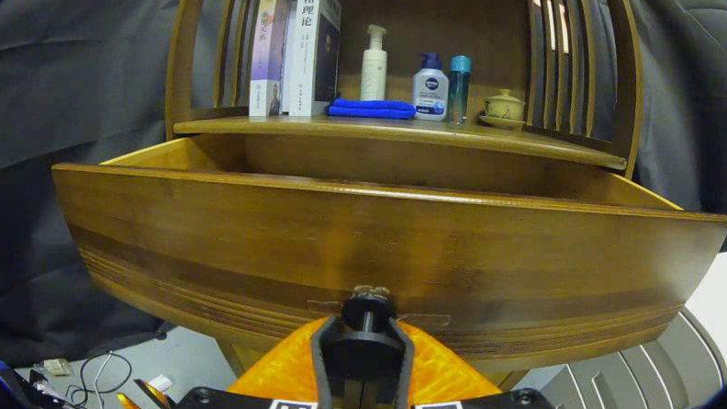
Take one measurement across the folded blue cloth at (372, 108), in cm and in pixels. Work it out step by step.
Actual span ≈ 13.4 cm
Edge pixels: (327, 107), (415, 110)
Span in the image = √((415 − 327)² + (110 − 107)²) = 88 px
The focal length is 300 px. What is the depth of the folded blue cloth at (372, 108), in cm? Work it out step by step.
Distance from the camera = focal length × actual span / span in the image = 300 × 13.4 / 88 = 45.7 cm
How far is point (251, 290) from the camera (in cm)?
15.1
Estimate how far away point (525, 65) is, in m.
0.506
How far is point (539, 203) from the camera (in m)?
0.121
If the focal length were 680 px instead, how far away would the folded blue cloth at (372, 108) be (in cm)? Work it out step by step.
Distance from the camera = focal length × actual span / span in the image = 680 × 13.4 / 88 = 103.5 cm
